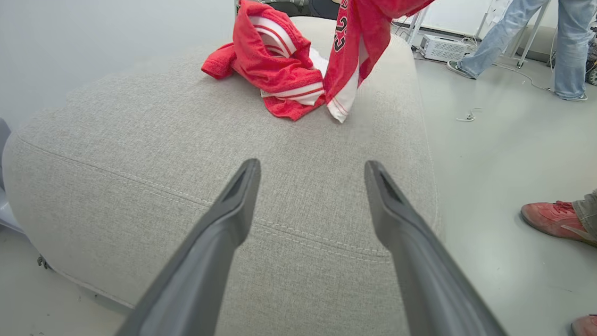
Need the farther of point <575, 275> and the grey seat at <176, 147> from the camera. Point <575, 275> is further.
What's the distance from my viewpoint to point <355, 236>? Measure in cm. The depth is 22.5 centimetres.
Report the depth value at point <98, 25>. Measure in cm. Roughly 58.8 centimetres.
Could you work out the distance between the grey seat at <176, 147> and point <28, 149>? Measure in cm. About 17.6 centimetres apart.
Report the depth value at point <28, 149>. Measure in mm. Close to 281 millimetres.
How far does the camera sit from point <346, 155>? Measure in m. I'd estimate 0.275 metres.
